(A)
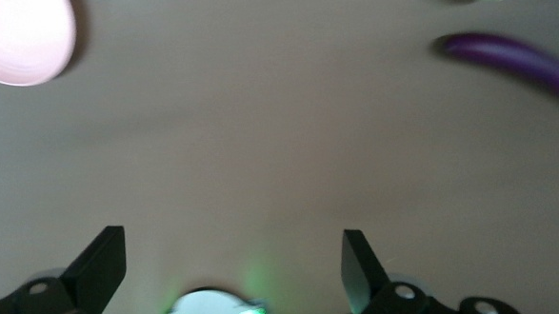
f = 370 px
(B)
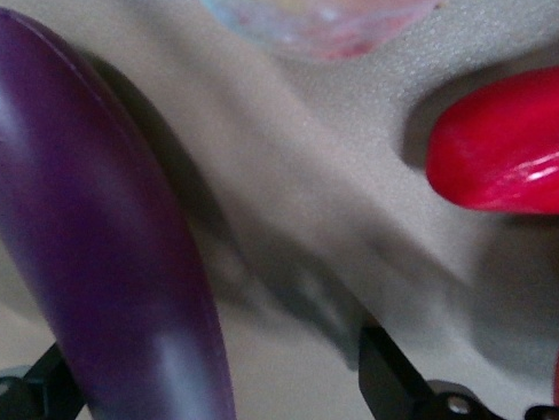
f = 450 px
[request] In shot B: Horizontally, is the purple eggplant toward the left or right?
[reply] left
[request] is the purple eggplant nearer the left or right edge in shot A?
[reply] right
